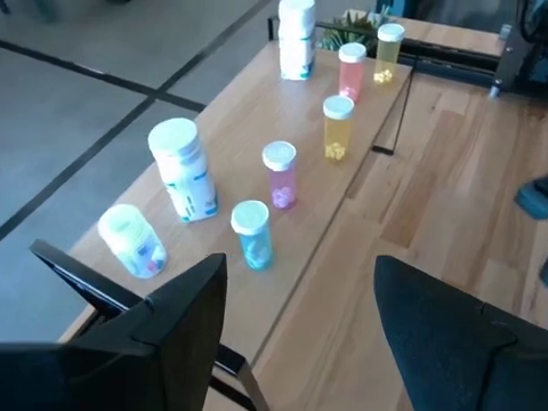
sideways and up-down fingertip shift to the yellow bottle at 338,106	45 mm right, 29 mm up
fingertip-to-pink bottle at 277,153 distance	198 mm
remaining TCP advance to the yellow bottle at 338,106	241 mm
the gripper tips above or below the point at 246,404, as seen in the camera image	above
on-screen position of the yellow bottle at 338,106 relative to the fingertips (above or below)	above
